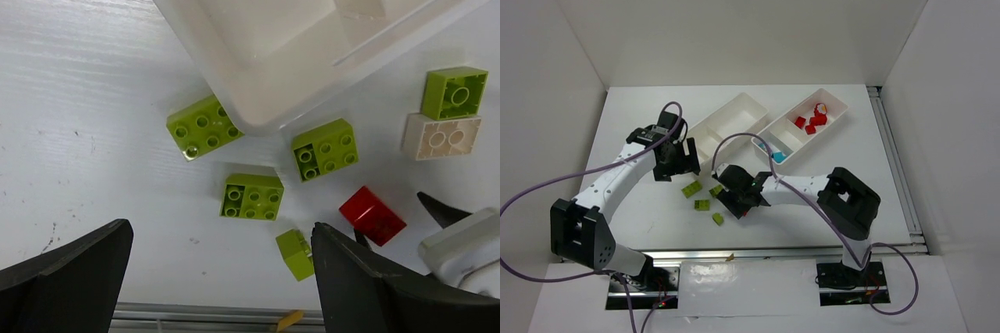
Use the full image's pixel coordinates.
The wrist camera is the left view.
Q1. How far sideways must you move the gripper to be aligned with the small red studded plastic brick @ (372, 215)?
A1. right: 0.130 m

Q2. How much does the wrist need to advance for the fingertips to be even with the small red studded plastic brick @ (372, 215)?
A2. 0.091 m

